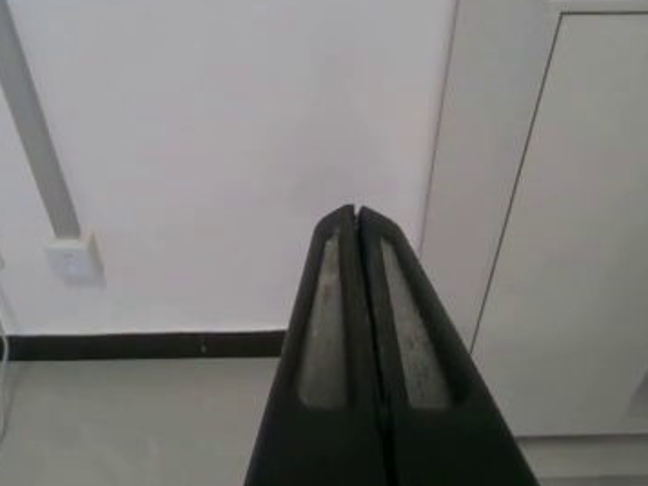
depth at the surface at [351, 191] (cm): 94.1
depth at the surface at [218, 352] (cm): 114.3
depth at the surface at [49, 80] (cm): 79.9
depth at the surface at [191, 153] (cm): 88.0
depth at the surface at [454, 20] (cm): 78.5
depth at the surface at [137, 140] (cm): 86.1
